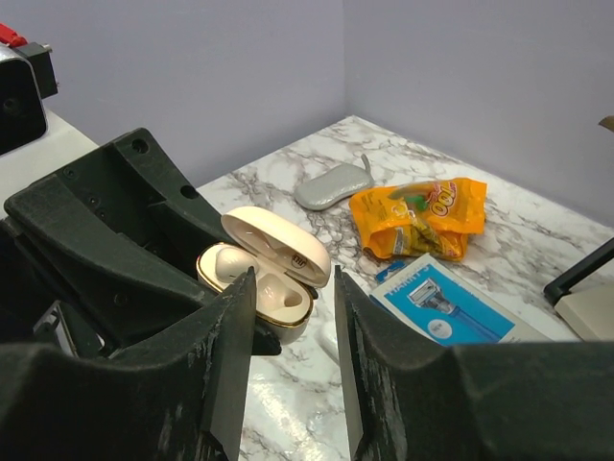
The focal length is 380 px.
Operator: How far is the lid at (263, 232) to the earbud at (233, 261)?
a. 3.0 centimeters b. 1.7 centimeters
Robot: b
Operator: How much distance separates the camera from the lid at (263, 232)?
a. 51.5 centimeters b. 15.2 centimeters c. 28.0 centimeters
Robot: b
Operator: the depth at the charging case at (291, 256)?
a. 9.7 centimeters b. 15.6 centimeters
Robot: b
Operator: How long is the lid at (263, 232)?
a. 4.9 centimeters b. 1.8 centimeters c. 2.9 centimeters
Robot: a
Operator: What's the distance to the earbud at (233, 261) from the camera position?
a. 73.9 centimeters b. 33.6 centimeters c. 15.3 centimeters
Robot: c
